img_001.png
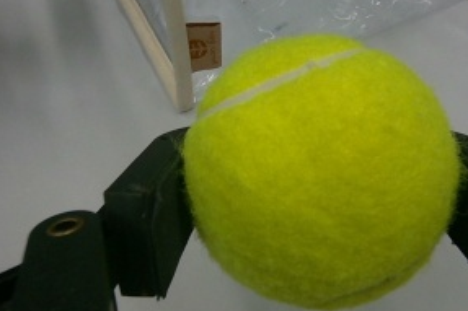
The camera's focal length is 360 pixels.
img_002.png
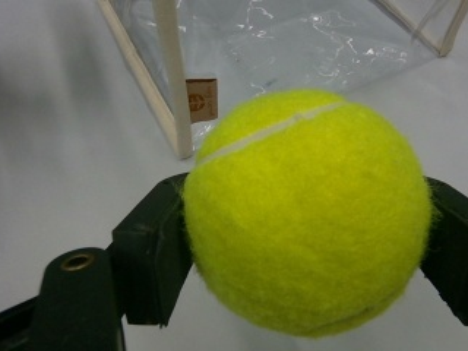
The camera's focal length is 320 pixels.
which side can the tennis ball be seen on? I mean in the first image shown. right
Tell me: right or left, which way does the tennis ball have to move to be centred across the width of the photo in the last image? left
